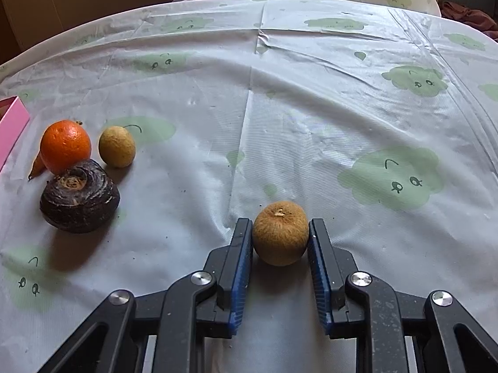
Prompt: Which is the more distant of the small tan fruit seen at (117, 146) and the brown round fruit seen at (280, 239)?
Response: the small tan fruit

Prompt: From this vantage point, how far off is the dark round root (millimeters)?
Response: 110mm

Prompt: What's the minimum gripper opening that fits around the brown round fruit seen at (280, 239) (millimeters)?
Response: 24mm

